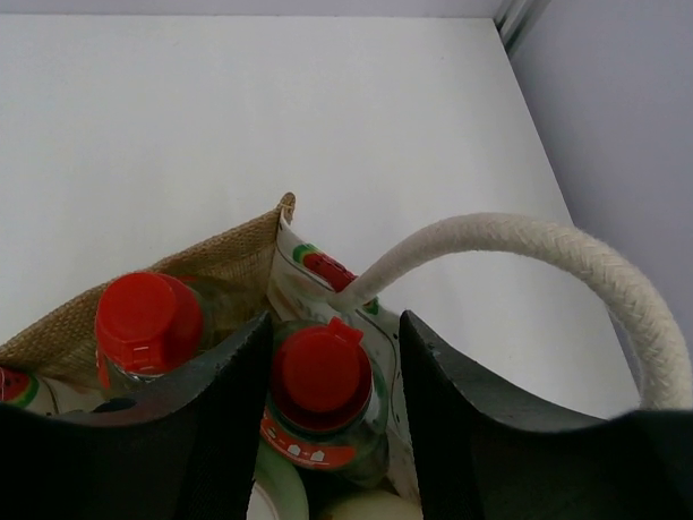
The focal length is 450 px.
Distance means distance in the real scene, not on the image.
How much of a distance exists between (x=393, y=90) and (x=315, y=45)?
8.9cm

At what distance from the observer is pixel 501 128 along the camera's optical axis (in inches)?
17.41

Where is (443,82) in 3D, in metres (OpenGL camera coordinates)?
(0.099, 0.181, -0.451)

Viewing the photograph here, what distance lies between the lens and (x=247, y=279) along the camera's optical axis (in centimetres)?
22.6

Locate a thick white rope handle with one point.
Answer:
(527, 238)

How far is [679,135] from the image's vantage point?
33.6 cm

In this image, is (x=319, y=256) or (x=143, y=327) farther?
(x=319, y=256)

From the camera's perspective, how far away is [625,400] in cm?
36.0

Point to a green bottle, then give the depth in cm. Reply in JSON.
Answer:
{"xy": [321, 375], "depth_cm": 11.9}

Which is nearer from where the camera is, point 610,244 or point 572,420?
point 572,420

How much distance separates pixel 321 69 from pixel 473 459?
42.1 centimetres

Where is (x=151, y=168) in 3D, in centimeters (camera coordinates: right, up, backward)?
(-15.9, 7.5, -35.9)

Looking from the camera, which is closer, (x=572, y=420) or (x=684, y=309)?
(x=572, y=420)

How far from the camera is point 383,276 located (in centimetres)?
15.8

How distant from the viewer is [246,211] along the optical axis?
14.20 inches

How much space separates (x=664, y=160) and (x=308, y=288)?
1.040 ft

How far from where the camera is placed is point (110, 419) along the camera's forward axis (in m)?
0.061

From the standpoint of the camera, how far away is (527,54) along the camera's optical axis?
1.597 feet

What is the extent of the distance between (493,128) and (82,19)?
0.398 metres
